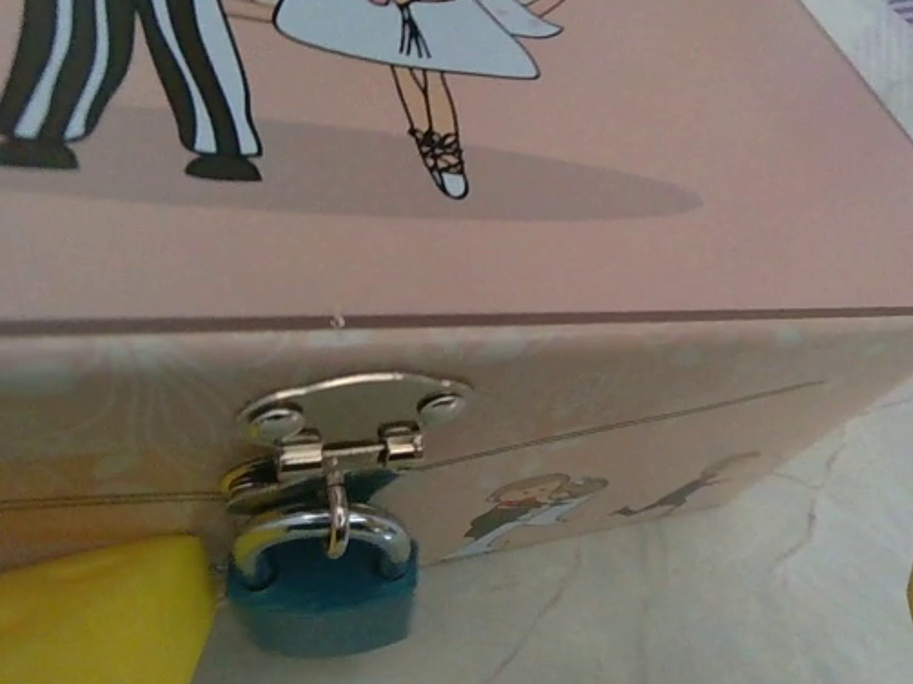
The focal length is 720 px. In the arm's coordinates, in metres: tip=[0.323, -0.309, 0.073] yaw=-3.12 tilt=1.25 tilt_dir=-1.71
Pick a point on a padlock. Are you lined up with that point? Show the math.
Padlock: pixel (323, 581)
Going straight down, the gripper lands at: (432, 678)
Gap right in the picture ≈ -0.027 m
Gap up in the picture ≈ -0.001 m
Picture right, in the arm's axes = (cos(yaw), sin(yaw)) = (cos(-3.12), sin(-3.12)) = (-1.000, -0.022)
Picture up, in the arm's axes = (-sin(yaw), cos(yaw)) = (0.022, -1.000)
Move = gap right · picture right + gap up · picture up = -0.027 · (-1.000, -0.022) + (-0.001) · (0.022, -1.000) = (0.027, 0.002) m
New position = tip + move = (0.323, -0.309) + (0.027, 0.002) = (0.350, -0.307) m
Distance to move = √(0.027² + 0.002²) = 0.027 m
Lined up (within 0.02 m)? 0.027 ≥ 0.02, so no
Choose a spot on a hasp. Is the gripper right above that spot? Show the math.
Hasp: pixel (353, 407)
Going straight down, the gripper lands at: (432, 678)
Gap right in the picture ≈ -0.032 m
Gap up in the picture ≈ 0.004 m
Picture right, in the arm's axes = (cos(yaw), sin(yaw)) = (cos(-3.12), sin(-3.12)) = (-1.000, -0.022)
Picture up, in the arm's axes = (-sin(yaw), cos(yaw)) = (0.022, -1.000)
Move = gap right · picture right + gap up · picture up = -0.032 · (-1.000, -0.022) + 0.004 · (0.022, -1.000) = (0.032, -0.003) m
New position = tip + move = (0.323, -0.309) + (0.032, -0.003) = (0.355, -0.312) m
Distance to move = √(0.032² + (-0.003)²) = 0.032 m
Lined up (within 0.02 m)? 0.032 ≥ 0.02, so no
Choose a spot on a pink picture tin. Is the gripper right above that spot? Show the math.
Pink picture tin: pixel (745, 171)
Going straight down, the gripper lands at: (432, 678)
Gap right in the picture ≈ 0.016 m
Gap up in the picture ≈ 0.051 m
Picture right, in the arm's axes = (cos(yaw), sin(yaw)) = (cos(-3.12), sin(-3.12)) = (-1.000, -0.022)
Picture up, in the arm's axes = (-sin(yaw), cos(yaw)) = (0.022, -1.000)
Move = gap right · picture right + gap up · picture up = 0.016 · (-1.000, -0.022) + 0.051 · (0.022, -1.000) = (-0.015, -0.051) m
New position = tip + move = (0.323, -0.309) + (-0.015, -0.051) = (0.308, -0.360) m
Distance to move = √((-0.015)² + (-0.051)²) = 0.053 m
Lined up (within 0.02 m)? 0.053 ≥ 0.02, so no
